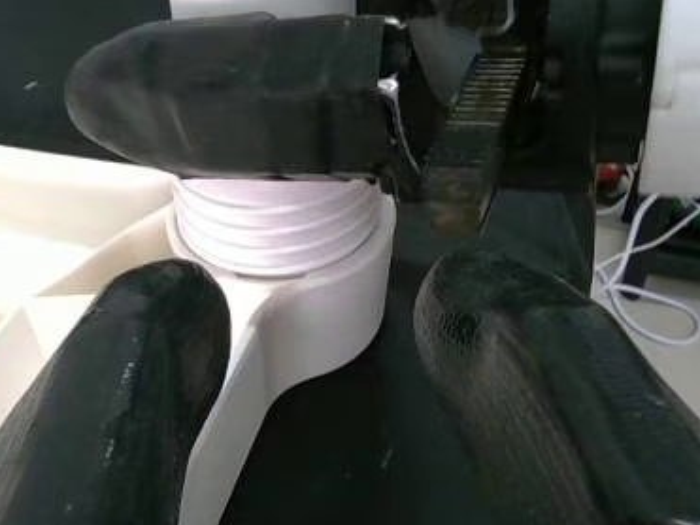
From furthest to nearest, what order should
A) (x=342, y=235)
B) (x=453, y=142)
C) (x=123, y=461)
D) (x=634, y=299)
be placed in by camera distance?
(x=634, y=299) > (x=342, y=235) > (x=453, y=142) > (x=123, y=461)

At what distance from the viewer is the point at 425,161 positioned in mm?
118

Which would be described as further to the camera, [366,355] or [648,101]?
[366,355]

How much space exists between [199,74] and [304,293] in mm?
62

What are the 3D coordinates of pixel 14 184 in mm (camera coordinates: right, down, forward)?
(-87, -20, 191)

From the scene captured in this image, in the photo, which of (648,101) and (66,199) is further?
(66,199)

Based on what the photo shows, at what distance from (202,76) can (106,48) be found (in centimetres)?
2.7

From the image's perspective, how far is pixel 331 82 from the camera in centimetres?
11.5

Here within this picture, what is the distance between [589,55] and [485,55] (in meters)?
0.01

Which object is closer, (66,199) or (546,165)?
(546,165)

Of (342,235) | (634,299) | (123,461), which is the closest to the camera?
(123,461)

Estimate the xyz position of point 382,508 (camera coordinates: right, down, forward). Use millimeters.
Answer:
(7, 55, 177)

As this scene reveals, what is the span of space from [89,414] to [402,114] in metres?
0.07

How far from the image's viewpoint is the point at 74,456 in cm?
5.9

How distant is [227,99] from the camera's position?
0.403 feet

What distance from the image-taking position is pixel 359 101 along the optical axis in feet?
0.38

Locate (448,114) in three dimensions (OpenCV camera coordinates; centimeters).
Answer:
(1.5, -2.3, 12.1)

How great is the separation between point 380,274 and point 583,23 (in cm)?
8.7

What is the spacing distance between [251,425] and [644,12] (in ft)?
0.40

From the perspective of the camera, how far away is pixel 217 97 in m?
0.12

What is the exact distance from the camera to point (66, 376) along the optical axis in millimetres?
67

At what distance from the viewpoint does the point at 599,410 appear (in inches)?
2.59

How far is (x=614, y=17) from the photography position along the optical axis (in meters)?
0.11
